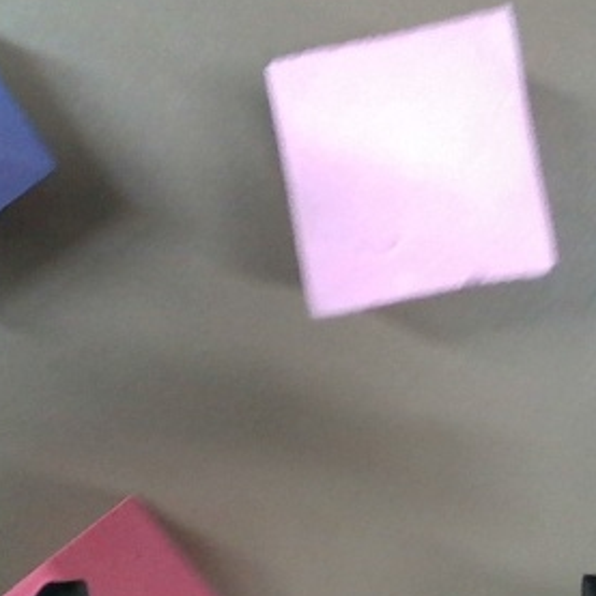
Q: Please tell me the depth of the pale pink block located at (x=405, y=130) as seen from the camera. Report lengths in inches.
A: 7.7
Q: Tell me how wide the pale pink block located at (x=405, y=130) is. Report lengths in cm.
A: 5.8
